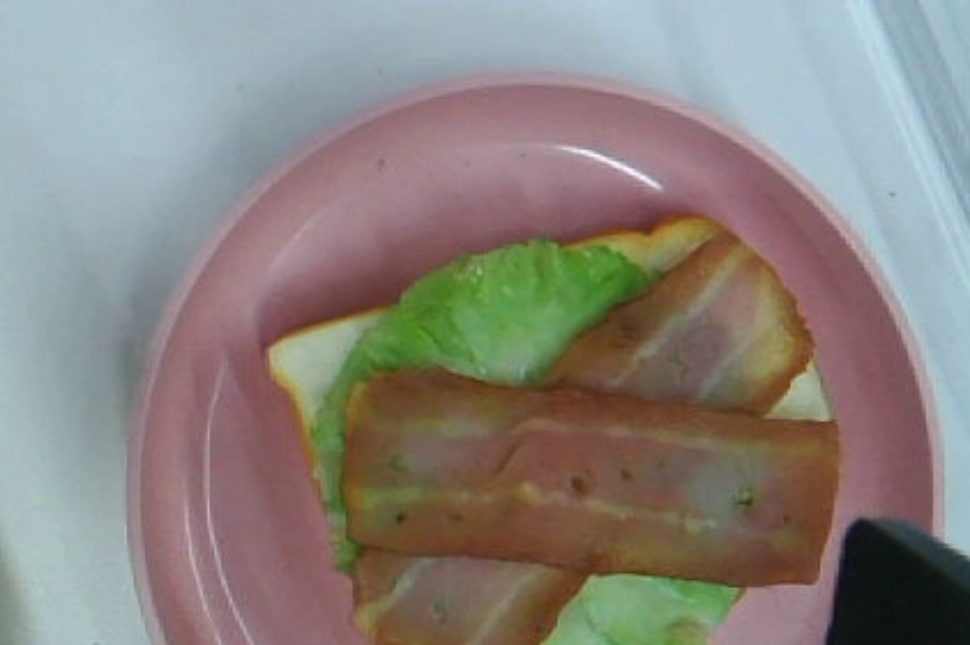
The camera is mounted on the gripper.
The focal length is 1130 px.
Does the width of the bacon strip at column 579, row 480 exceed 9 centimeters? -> No.
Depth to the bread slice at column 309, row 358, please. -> Roughly 28.5 centimeters.
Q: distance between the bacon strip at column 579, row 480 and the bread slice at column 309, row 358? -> Roughly 7.3 centimeters.
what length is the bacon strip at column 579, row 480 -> Roughly 12.4 centimeters.
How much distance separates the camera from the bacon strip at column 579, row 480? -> Roughly 28.1 centimeters.
